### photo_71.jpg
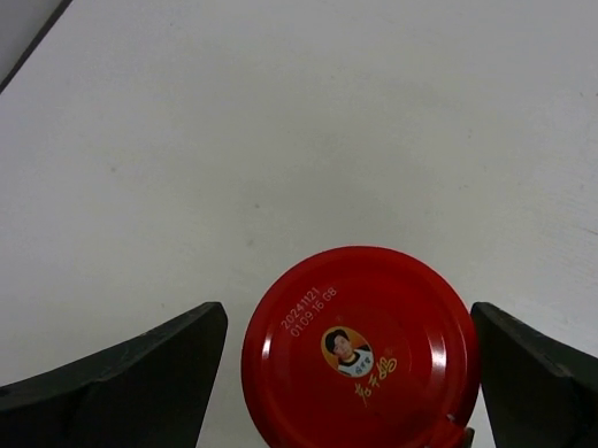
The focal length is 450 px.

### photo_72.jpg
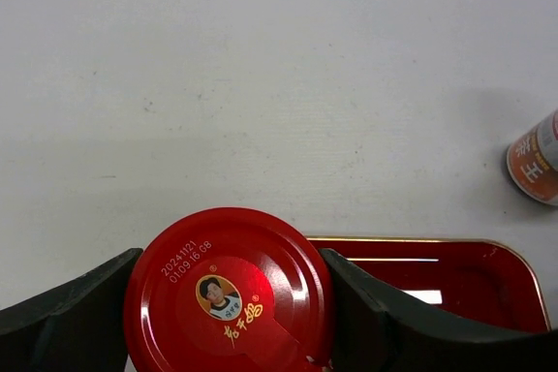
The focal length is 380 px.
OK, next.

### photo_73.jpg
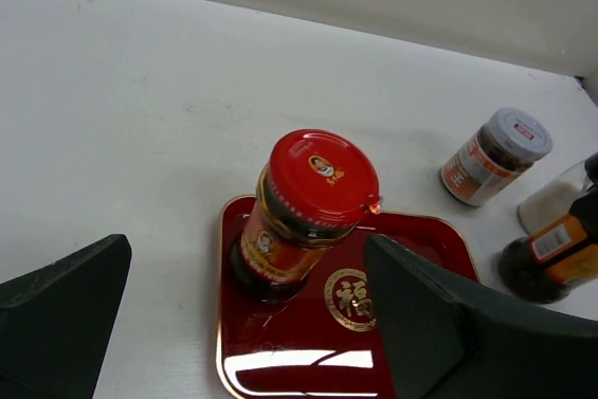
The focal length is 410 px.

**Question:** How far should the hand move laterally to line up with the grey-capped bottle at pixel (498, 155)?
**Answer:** Right 239 mm.

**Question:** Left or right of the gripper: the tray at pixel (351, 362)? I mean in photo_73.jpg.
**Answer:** Right.

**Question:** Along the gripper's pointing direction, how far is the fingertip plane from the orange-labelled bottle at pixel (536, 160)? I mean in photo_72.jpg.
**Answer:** Around 117 mm.

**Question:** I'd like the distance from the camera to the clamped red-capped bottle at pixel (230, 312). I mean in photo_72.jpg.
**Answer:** Around 114 mm.

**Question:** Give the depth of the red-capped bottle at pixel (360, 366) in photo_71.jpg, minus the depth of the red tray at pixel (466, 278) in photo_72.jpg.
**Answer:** -146 mm.

